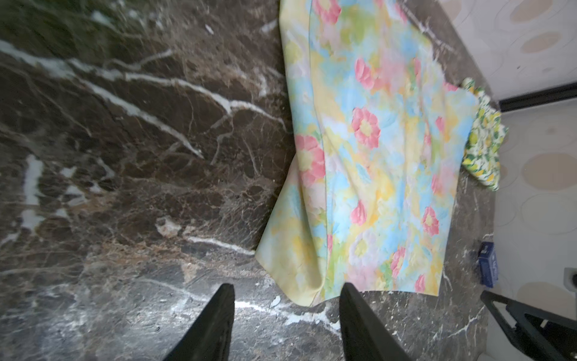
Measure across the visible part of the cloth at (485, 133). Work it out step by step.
Physical size ≈ 19.8 cm
Opposite edges: (485, 93), (485, 184)
Size in pixels = 184 - 93 = 91 px
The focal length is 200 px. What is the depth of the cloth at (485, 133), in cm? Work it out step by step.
Distance from the camera = focal length × physical size / size in pixels = 200 × 19.8 / 91 = 43.5 cm
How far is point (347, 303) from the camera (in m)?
0.085
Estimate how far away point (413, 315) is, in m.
0.338
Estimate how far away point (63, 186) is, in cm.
12.1
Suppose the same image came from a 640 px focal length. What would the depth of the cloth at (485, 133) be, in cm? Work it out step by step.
Distance from the camera = focal length × physical size / size in pixels = 640 × 19.8 / 91 = 139.3 cm
